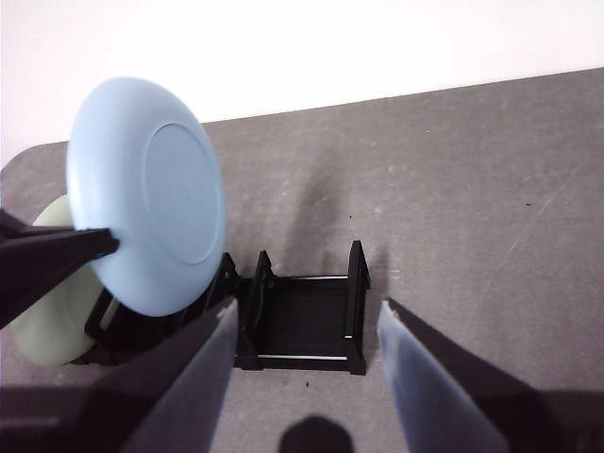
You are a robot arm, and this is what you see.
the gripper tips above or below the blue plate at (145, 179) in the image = below
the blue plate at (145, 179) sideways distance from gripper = left by 11.1 cm
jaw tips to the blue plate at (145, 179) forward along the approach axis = 16.8 cm
